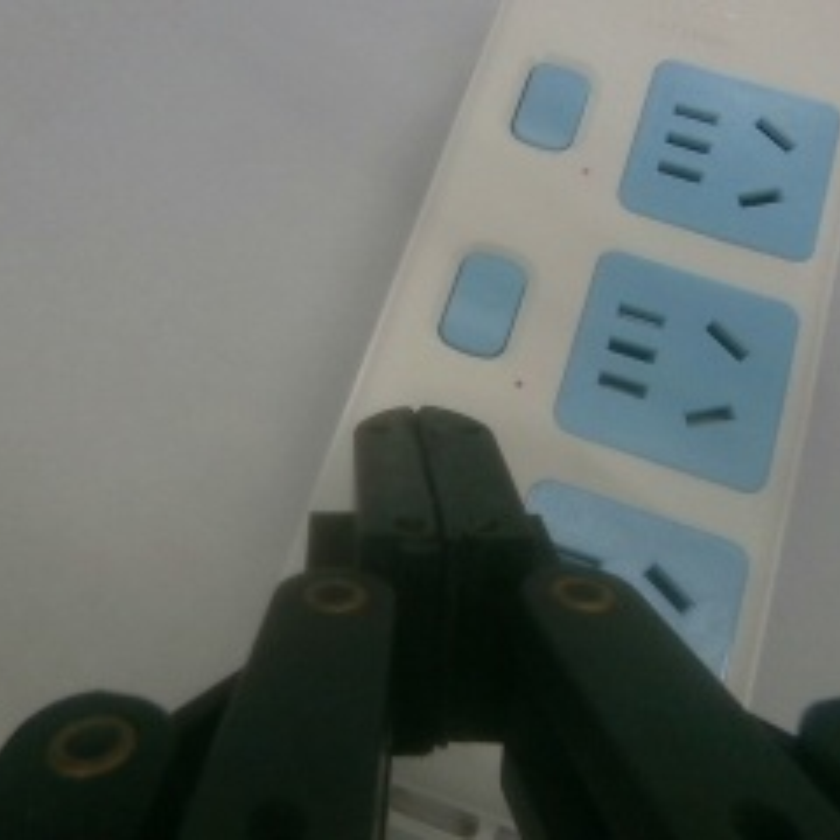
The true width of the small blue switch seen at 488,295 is 0.011 metres.
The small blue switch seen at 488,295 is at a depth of 0.127 metres.
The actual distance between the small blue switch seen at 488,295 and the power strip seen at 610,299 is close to 0.020 metres.
